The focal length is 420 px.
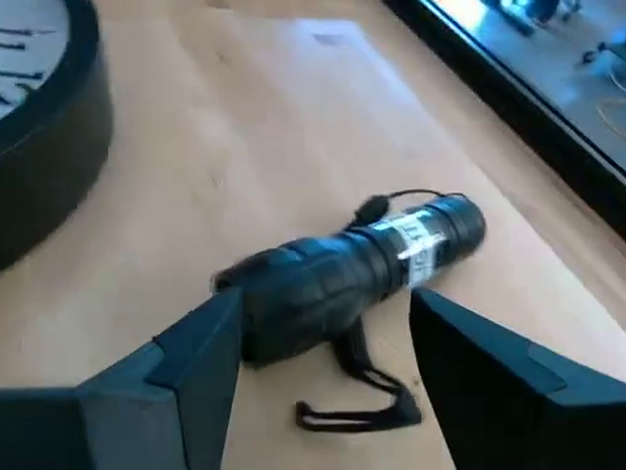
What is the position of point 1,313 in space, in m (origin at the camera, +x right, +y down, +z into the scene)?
(-0.101, 0.026, 0.132)

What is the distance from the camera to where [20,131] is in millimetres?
133

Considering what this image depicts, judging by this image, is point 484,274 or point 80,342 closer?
point 80,342

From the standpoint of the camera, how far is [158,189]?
0.593 feet

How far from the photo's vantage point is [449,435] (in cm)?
8.7

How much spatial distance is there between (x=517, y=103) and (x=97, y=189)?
26.1 centimetres

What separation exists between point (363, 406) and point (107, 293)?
96mm

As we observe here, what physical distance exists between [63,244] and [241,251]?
2.61 inches

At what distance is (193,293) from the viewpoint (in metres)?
0.15

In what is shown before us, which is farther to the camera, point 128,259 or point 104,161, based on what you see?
point 104,161

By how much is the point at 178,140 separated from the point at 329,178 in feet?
0.25

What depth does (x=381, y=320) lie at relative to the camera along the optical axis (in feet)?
0.54

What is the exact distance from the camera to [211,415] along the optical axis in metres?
0.08

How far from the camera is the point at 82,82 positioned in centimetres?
15.6

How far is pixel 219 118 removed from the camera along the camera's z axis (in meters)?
0.22

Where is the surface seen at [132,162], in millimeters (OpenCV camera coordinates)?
(-81, -32, 187)

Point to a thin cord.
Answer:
[402, 410]

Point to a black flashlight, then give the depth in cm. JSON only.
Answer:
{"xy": [361, 266], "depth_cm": 14.6}

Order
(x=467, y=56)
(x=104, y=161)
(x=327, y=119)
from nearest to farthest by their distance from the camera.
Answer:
(x=104, y=161)
(x=327, y=119)
(x=467, y=56)
